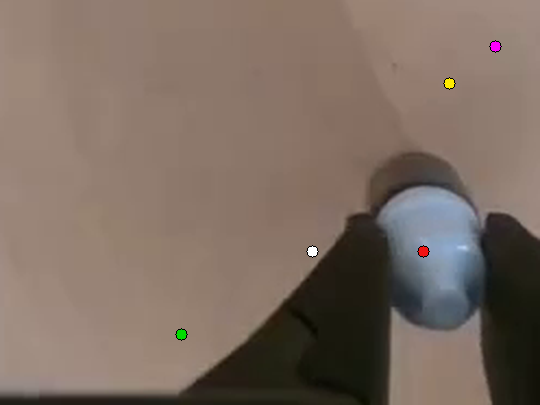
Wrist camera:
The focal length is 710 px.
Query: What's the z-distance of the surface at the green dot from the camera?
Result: approximately 159 millimetres
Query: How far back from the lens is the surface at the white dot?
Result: approximately 151 millimetres
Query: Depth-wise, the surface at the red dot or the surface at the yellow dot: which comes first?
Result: the surface at the red dot
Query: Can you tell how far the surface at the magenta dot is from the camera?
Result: approximately 135 millimetres
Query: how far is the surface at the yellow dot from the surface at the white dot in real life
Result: approximately 45 millimetres
